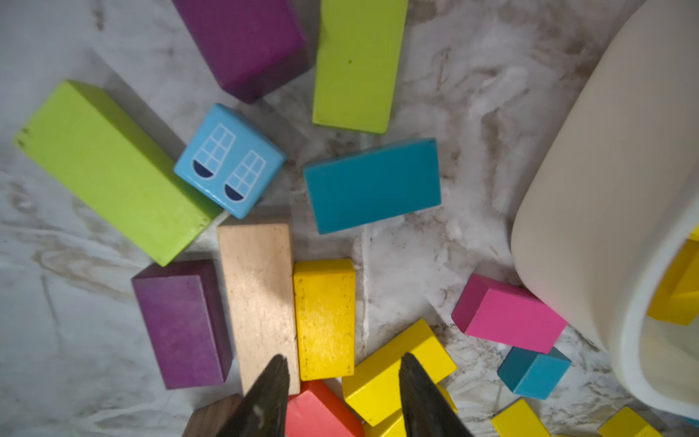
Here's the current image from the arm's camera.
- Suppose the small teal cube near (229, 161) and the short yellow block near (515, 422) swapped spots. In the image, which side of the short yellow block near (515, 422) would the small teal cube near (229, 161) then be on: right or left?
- right
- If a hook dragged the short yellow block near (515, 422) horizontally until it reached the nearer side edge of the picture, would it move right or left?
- right
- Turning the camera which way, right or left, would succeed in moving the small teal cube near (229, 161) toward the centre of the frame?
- left
